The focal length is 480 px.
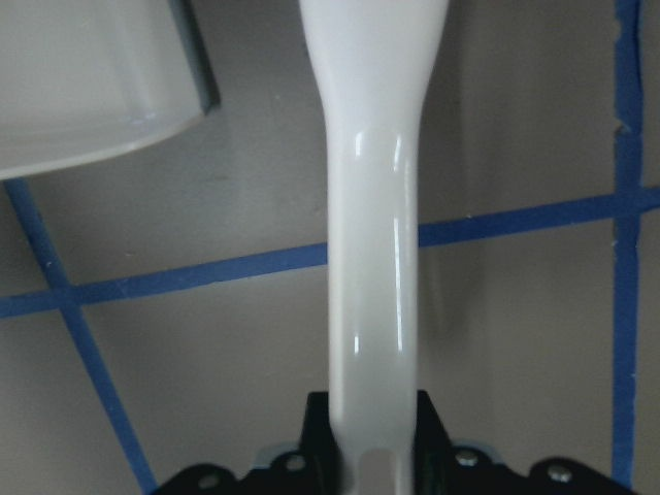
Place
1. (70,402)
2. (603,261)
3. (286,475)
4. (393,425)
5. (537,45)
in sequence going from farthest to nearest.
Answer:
(70,402), (603,261), (537,45), (393,425), (286,475)

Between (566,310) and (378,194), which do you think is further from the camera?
(566,310)

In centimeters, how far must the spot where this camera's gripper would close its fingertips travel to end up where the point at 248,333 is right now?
7.7

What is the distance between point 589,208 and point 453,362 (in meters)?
0.086

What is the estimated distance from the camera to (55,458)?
249 millimetres

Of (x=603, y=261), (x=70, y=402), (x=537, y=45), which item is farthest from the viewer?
(x=70, y=402)

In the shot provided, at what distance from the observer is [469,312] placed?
0.674ft

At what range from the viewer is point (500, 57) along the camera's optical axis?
16.8cm

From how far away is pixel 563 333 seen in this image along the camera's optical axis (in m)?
0.207

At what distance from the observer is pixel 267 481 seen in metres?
0.107

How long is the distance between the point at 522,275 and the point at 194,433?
0.174 m

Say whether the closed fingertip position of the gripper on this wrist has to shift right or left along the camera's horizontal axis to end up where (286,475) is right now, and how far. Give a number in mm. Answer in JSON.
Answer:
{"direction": "left", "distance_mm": 22}

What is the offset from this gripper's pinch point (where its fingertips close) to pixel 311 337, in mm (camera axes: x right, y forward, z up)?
(-22, 54, 18)

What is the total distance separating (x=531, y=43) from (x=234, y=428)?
0.693 ft

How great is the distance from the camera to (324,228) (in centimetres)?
19.4

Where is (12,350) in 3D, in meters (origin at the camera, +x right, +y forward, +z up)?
(-0.153, 0.225, -0.050)

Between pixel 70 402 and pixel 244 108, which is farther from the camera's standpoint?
pixel 70 402

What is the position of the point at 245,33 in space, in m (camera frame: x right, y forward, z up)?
(-0.032, 0.169, 0.075)

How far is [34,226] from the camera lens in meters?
0.201

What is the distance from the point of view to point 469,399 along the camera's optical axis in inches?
8.71

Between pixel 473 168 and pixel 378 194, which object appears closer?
pixel 378 194

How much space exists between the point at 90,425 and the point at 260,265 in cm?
12.9

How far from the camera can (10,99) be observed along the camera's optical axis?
0.180 metres

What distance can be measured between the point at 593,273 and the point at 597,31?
9.3 centimetres

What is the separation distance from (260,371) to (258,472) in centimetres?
11.1

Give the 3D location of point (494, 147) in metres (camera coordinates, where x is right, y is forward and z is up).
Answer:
(0.060, 0.179, 0.036)

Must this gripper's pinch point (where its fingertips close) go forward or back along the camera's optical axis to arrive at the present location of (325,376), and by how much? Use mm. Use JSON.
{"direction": "forward", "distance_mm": 61}
